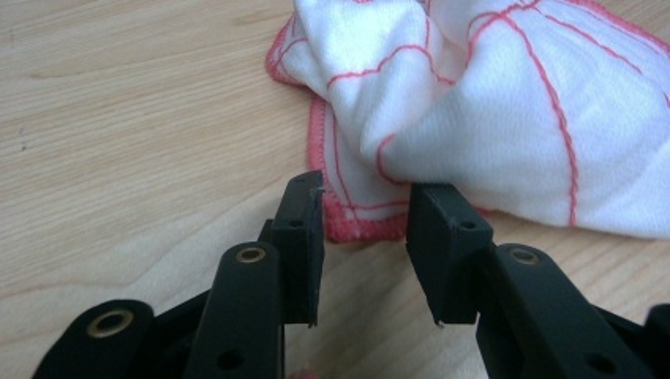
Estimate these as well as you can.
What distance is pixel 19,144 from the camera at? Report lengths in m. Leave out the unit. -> 0.132
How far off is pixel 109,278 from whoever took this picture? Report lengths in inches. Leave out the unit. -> 4.2
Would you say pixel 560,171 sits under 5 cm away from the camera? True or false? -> false
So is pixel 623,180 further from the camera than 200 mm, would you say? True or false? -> false
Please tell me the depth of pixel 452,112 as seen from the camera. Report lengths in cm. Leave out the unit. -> 7.5
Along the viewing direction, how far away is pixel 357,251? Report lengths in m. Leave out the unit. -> 0.113
